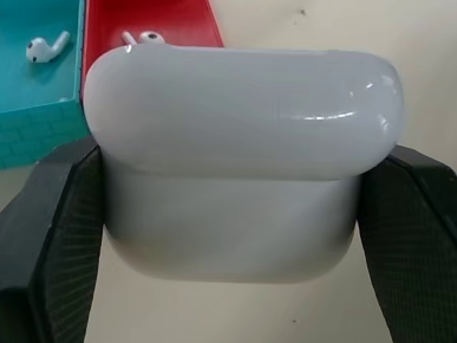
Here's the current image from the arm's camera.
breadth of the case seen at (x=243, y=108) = 4.8 cm
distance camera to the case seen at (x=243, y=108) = 7.6 cm
